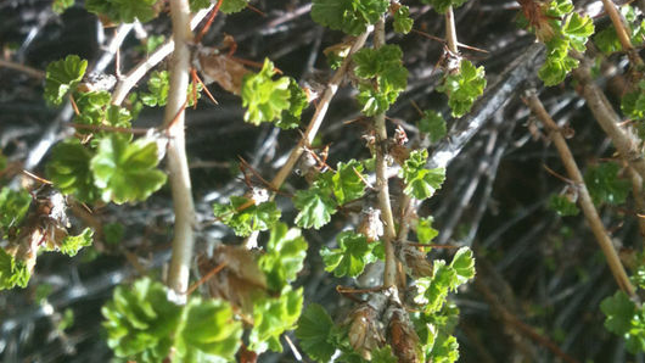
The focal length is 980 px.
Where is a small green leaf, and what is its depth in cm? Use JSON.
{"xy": [125, 168], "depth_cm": 23.8}
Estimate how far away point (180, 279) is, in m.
0.245
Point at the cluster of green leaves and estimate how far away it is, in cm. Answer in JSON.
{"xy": [170, 331], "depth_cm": 22.2}
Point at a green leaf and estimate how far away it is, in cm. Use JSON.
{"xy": [141, 323], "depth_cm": 22.5}
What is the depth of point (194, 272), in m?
0.252
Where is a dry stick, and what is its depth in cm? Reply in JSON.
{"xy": [177, 68], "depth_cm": 26.4}
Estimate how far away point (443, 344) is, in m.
0.296
